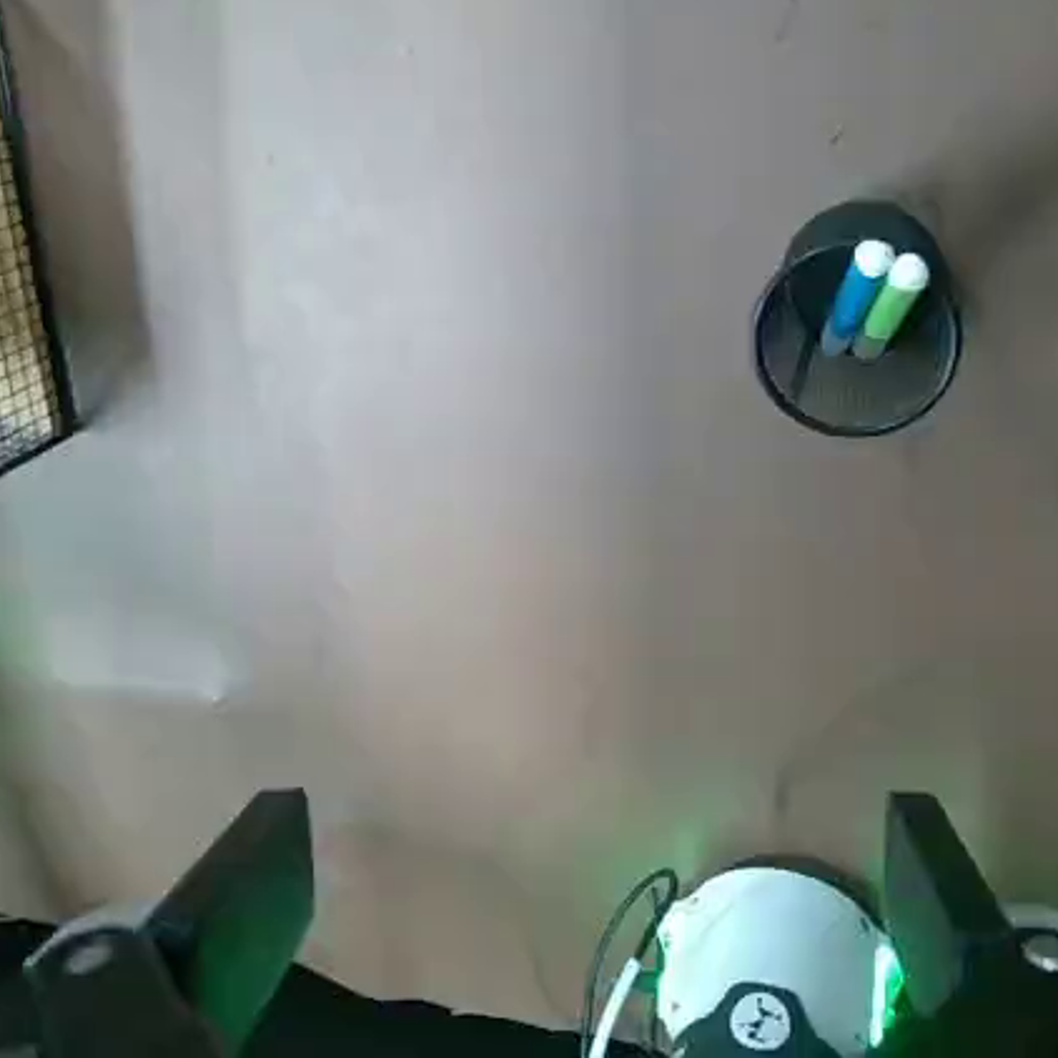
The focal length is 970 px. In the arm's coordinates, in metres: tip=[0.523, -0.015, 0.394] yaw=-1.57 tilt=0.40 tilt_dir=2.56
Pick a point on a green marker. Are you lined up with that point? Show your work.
Green marker: at (893, 307)
Going straight down, the gripper lands at: (807, 267)
Offset right in the picture ≈ 0.041 m
Offset up in the picture ≈ -0.001 m
Picture right, in the arm's axes = (cos(yaw), sin(yaw)) = (cos(-1.57), sin(-1.57)) = (0.001, -1.000)
Picture up, in the arm's axes = (-sin(yaw), cos(yaw)) = (1.000, 0.001)
Move = offset right × picture right + offset up × picture up = 0.041 × (0.001, -1.000) + (-0.001) × (1.000, 0.001) = (-0.001, -0.041) m
Goal = tip + move = (0.523, -0.015) + (-0.001, -0.041) = (0.522, -0.056) m
Length of the move = √((-0.001)² + (-0.041)²) = 0.041 m
Lined up (within 0.02 m)? 0.041 ≥ 0.02, so no
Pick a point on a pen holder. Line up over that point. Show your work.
Pen holder: at (856, 397)
Going straight down, the gripper lands at: (807, 267)
Offset right in the picture ≈ 0.028 m
Offset up in the picture ≈ -0.058 m
Picture right, in the arm's axes = (cos(yaw), sin(yaw)) = (cos(-1.57), sin(-1.57)) = (0.001, -1.000)
Picture up, in the arm's axes = (-sin(yaw), cos(yaw)) = (1.000, 0.001)
Move = offset right × picture right + offset up × picture up = 0.028 × (0.001, -1.000) + (-0.058) × (1.000, 0.001) = (-0.058, -0.028) m
Goal = tip + move = (0.523, -0.015) + (-0.058, -0.028) = (0.465, -0.043) m
Length of the move = √((-0.058)² + (-0.028)²) = 0.064 m
Lined up already (within 0.02 m)? 0.064 ≥ 0.02, so no
